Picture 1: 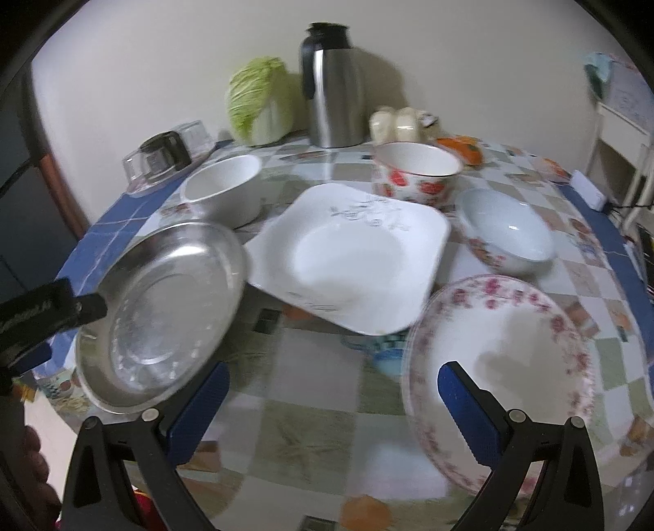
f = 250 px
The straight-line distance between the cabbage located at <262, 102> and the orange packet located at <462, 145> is 39.3 centimeters.
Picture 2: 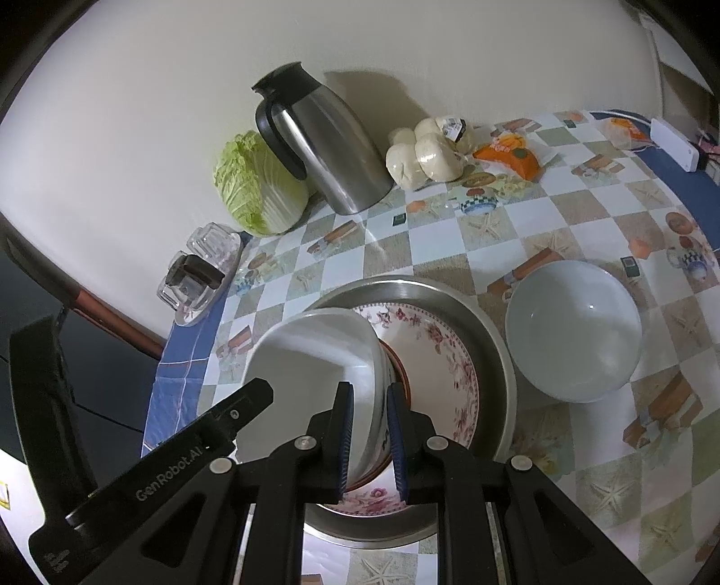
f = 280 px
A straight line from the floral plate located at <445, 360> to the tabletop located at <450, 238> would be 16.9 centimeters long.
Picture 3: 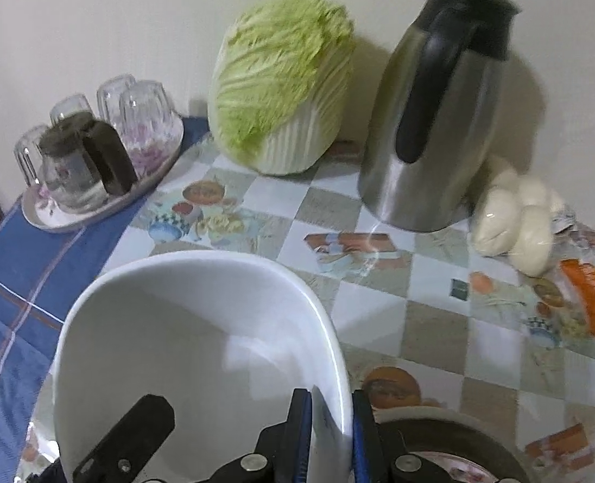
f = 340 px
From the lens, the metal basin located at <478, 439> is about 17.1 centimeters away.
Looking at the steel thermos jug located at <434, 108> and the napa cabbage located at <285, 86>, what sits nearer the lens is the steel thermos jug.
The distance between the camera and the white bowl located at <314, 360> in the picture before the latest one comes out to 18.6 centimeters.
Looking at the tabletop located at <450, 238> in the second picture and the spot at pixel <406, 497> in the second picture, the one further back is the tabletop located at <450, 238> in the second picture.
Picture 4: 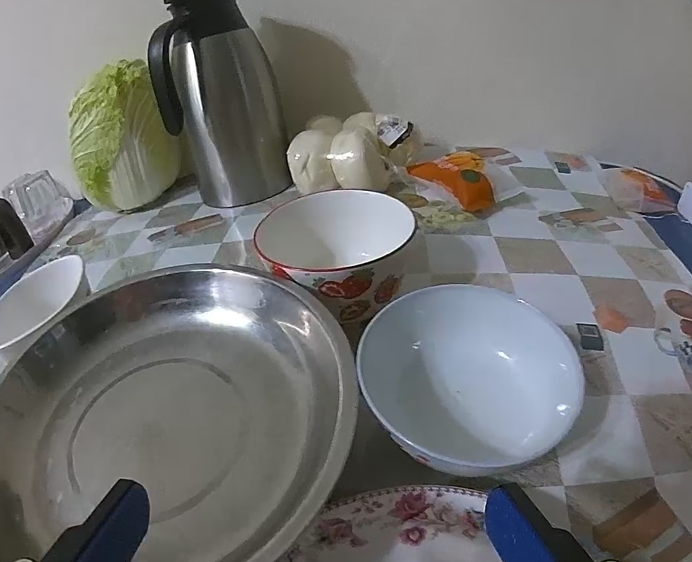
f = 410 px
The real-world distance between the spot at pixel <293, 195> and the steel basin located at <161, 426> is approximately 33.2 centimeters.
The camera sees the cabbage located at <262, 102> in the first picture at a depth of 38.3 centimeters.
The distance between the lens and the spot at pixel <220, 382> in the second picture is 39.4 centimeters.
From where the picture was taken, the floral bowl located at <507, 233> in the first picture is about 22.7 centimeters away.
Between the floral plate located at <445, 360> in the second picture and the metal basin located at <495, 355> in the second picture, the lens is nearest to the metal basin.
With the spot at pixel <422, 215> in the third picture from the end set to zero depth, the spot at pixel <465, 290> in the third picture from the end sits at -8.2 centimeters.
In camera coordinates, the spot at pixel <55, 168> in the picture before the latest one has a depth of 32.6 centimeters.
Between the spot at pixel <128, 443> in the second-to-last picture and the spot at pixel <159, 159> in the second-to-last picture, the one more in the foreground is the spot at pixel <128, 443> in the second-to-last picture.
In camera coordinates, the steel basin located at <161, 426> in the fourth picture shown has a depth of 20.1 centimeters.
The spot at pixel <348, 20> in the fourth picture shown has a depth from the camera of 46.1 centimeters.
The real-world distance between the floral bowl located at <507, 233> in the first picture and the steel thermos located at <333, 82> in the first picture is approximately 39.0 centimeters.
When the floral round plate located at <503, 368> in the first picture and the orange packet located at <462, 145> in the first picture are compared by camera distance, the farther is the orange packet.
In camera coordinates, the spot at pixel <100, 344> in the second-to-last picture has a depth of 11.4 centimeters.
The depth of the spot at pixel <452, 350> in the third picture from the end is 20.4 centimeters.
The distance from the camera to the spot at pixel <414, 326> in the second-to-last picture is 28.1 centimeters.
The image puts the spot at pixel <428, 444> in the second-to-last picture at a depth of 17.1 centimeters.
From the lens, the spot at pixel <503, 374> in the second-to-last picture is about 25.1 centimeters away.
